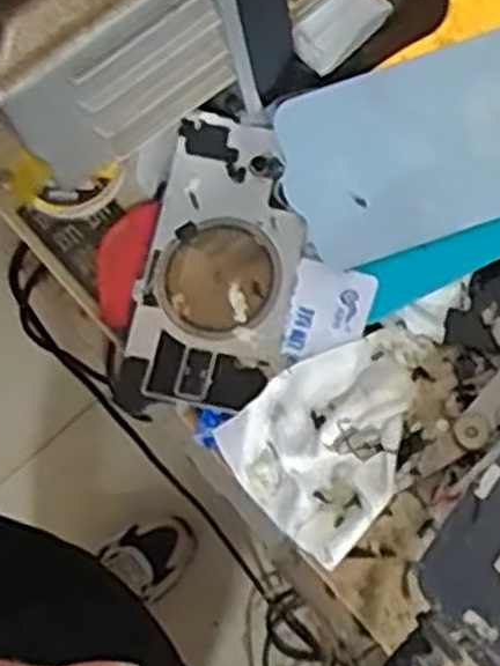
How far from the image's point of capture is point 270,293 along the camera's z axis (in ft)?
1.28

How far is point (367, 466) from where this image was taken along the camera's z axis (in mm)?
359

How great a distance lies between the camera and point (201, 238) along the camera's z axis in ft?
1.33

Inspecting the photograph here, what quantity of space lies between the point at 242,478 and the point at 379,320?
84 millimetres

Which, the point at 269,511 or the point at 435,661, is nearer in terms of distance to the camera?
the point at 435,661

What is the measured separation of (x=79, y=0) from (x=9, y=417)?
1309mm

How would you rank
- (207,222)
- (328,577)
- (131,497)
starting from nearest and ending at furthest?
(328,577), (207,222), (131,497)

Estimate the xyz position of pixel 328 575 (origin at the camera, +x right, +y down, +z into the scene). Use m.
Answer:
(0.031, 0.094, 0.363)

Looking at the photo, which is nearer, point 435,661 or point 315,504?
point 435,661

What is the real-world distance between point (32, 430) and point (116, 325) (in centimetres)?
116.3

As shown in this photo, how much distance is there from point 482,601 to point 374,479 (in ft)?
0.29

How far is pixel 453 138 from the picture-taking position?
0.38 metres

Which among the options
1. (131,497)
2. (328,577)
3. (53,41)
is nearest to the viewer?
(53,41)

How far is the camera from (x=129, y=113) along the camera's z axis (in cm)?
34.0

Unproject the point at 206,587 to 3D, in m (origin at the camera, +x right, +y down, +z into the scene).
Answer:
(-0.061, 0.370, 1.378)

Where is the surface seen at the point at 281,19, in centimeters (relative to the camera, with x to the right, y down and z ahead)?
(1.3, -12.6, 36.5)

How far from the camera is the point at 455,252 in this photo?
1.229ft

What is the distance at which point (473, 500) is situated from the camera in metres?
0.29

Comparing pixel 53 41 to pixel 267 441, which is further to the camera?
pixel 267 441

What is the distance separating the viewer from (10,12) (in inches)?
11.28

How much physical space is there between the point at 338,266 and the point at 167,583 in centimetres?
107.9

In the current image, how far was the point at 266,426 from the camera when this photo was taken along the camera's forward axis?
37.7 centimetres

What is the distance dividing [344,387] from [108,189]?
142 mm
